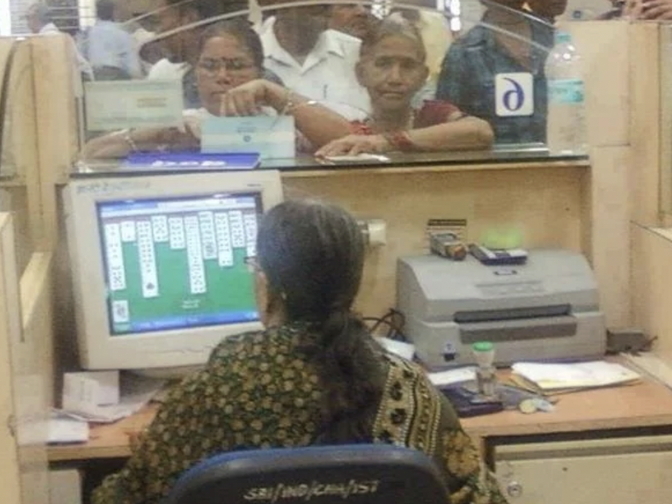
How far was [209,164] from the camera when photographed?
7.89 ft

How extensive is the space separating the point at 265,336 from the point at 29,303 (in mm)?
451

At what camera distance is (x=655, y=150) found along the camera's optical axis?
8.45 feet

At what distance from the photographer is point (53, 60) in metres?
2.36

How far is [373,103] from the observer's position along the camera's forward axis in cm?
270

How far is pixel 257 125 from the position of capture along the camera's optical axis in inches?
98.8

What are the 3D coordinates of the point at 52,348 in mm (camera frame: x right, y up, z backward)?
(-540, -184, -2255)

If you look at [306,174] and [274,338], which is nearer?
[274,338]

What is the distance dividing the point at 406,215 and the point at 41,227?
774 mm

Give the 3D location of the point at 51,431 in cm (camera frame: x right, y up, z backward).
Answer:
(-51, -32, -211)

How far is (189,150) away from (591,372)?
958 mm

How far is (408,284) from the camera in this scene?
2.47 meters

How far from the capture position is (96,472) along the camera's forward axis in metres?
2.17

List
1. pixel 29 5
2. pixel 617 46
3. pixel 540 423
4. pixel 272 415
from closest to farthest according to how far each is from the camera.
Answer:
pixel 272 415 → pixel 540 423 → pixel 617 46 → pixel 29 5

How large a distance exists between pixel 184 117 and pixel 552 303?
2.85ft

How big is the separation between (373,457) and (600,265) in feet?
4.35

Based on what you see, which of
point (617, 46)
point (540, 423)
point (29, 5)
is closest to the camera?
point (540, 423)

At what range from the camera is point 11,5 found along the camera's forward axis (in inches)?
175

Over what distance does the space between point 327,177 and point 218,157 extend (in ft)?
0.80

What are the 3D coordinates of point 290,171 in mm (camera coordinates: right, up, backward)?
(-95, 169, -2475)

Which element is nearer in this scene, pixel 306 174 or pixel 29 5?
pixel 306 174

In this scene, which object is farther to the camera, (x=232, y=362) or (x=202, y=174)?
(x=202, y=174)

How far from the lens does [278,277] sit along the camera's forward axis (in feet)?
5.53
